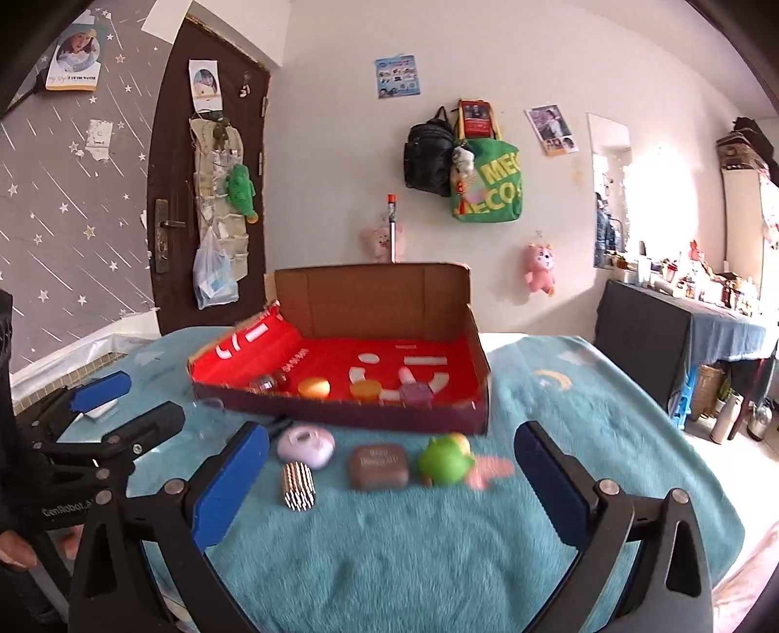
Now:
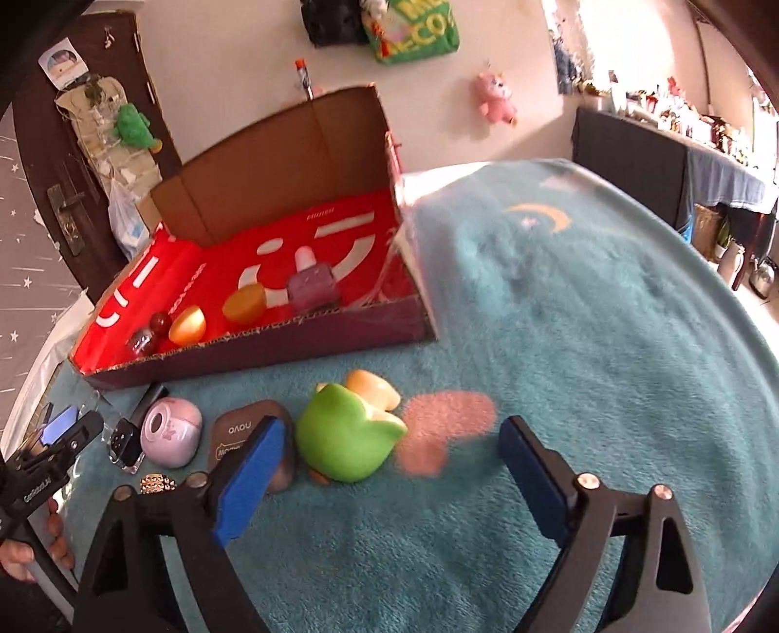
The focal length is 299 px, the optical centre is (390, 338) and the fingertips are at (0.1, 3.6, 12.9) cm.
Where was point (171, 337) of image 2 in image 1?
[301, 390]
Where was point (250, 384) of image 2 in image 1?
[370, 435]
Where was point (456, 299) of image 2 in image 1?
[497, 418]
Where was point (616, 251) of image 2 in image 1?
[595, 403]
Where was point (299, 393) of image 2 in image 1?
[407, 446]
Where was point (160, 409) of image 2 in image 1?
[308, 430]
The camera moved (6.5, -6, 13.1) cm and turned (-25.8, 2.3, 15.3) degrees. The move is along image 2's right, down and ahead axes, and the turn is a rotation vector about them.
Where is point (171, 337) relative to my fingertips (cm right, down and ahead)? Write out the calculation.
In image 1: (301, 390)
Lens distortion: too large to triangulate
Depth ≈ 20.0 cm
Right of the camera ≈ -18.2 cm
Down from the camera ≈ 0.0 cm
Offset = (right, down, depth) − fingertips = (-18.2, 0.0, 20.0) − (0.1, 3.6, 12.9) = (-18.3, -3.6, 7.1) cm
Between the fingers? no
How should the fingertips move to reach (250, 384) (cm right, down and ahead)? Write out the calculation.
In image 1: (370, 435)
Lens distortion: too large to triangulate
Depth ≈ 17.2 cm
Right of the camera ≈ -8.8 cm
Down from the camera ≈ 2.9 cm
Offset = (right, down, depth) − fingertips = (-8.8, 2.9, 17.2) − (0.1, 3.6, 12.9) = (-8.9, -0.7, 4.3) cm
Between the fingers? no
